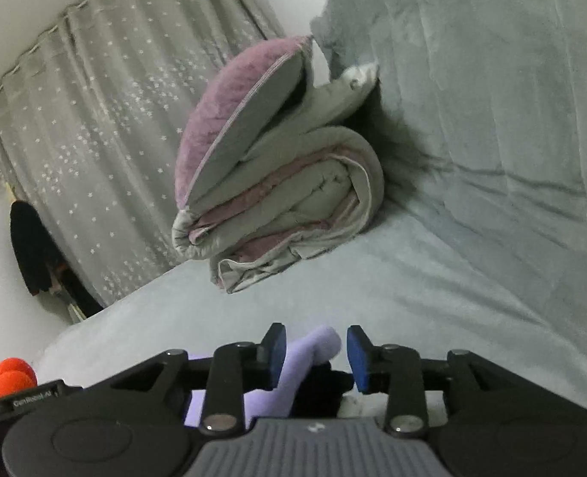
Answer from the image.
Let me know the depth of the spot at 175,370. No need to be exact.
Approx. 7 cm
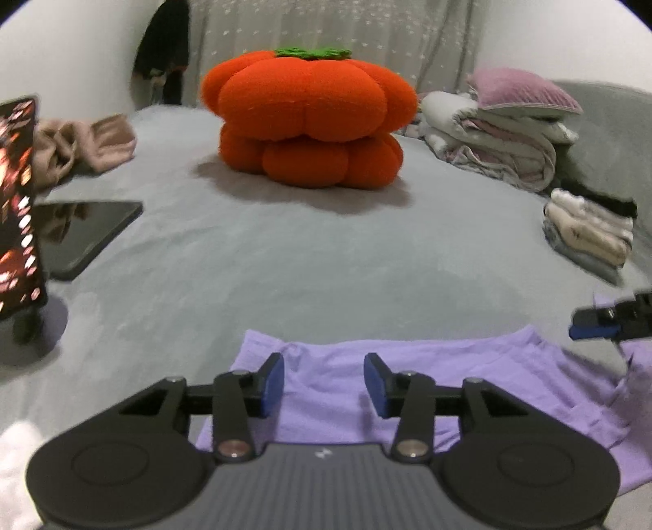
Let me know the depth of the spot at 167,363. No need to be exact.
Approx. 17 cm
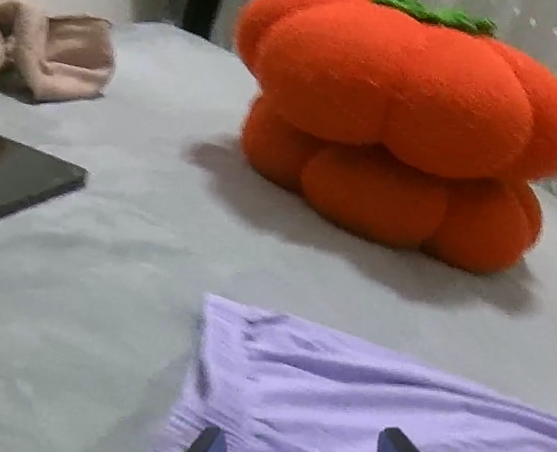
Let me know the depth of the spot at 537,38. No need to be exact.
Approx. 212 cm
